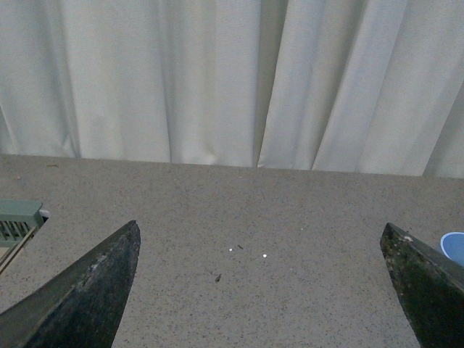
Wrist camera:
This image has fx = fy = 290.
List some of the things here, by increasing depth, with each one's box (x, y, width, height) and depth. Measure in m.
- blue bowl: [441, 232, 23, 35]; 0.365 m
- green dish rack: [0, 199, 44, 74]; 0.478 m
- white curtain: [0, 0, 464, 178]; 0.551 m

